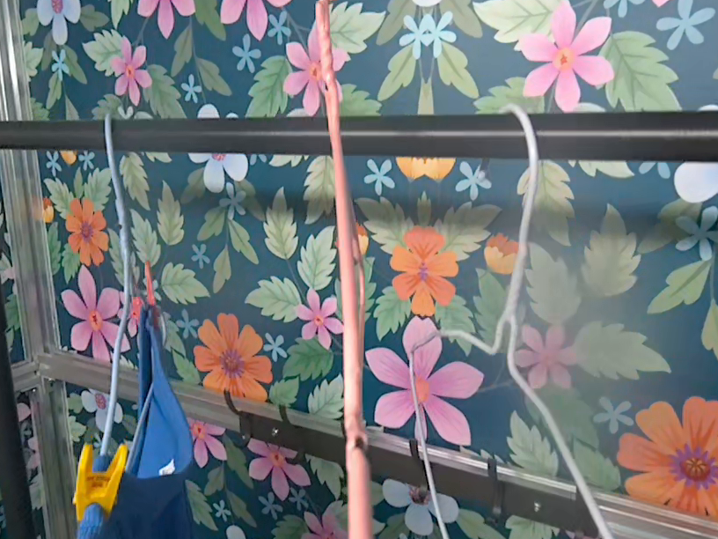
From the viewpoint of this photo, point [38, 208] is 82.3 centimeters away.
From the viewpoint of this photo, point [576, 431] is 53.2 centimeters away.
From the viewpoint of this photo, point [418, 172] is 56.0 centimeters away.
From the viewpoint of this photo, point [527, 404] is 55.1 centimeters away.
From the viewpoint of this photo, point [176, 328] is 74.4 centimeters away.
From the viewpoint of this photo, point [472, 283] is 55.4 centimeters away.
